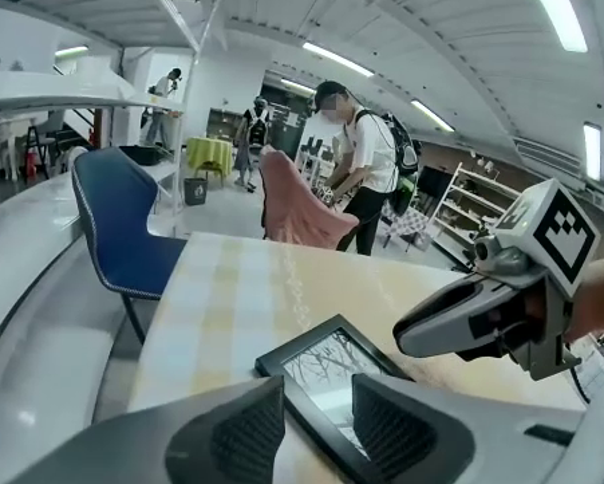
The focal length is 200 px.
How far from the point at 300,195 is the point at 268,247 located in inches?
36.58

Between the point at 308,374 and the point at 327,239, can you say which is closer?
the point at 308,374

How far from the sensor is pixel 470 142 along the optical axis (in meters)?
3.77

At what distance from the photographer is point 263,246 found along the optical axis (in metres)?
0.34

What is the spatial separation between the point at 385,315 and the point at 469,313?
158 millimetres

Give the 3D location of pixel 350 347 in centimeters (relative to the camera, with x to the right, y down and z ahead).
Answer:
(4.8, 10.5, 17.9)

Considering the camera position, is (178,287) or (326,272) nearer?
(178,287)

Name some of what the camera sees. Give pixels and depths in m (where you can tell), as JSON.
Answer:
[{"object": "blue chair", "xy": [115, 225]}, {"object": "person", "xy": [366, 150]}, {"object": "pink drape", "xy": [297, 204], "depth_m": 1.257}]

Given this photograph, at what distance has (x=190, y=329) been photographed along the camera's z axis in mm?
165

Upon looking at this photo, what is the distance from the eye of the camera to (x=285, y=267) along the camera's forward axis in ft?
0.98

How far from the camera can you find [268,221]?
1.42 m

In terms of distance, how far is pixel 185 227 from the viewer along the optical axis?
75.33 inches

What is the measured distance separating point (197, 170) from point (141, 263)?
2.77 meters

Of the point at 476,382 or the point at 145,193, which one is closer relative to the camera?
the point at 476,382

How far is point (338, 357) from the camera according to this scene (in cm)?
16.7

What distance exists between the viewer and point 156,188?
0.80 meters

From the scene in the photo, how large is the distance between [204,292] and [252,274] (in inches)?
2.74

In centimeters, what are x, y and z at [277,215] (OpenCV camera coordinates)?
(-15.8, -17.8, 134.5)
